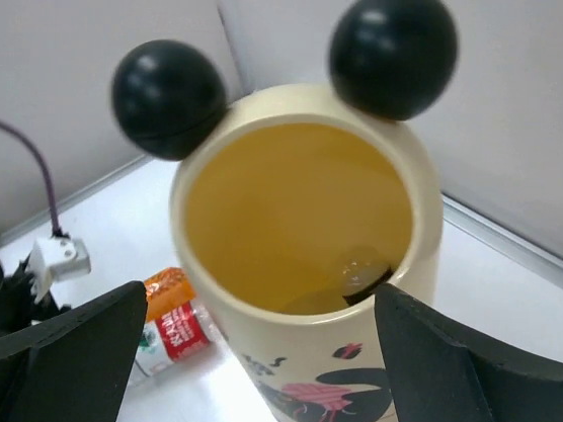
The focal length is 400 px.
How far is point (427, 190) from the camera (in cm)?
24.0
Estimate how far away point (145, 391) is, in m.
0.51
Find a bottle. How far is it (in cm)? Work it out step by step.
Pixel: (185, 329)
Opposite edges: (153, 321), (174, 361)
Apparent span = sqrt((174 - 153)**2 + (361 - 321)**2) = 45 px
Physical span ~ 5.7 cm
Depth = focal length * physical span / apparent span = 400 * 5.7 / 45 = 50.7 cm
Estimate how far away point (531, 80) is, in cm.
41.6
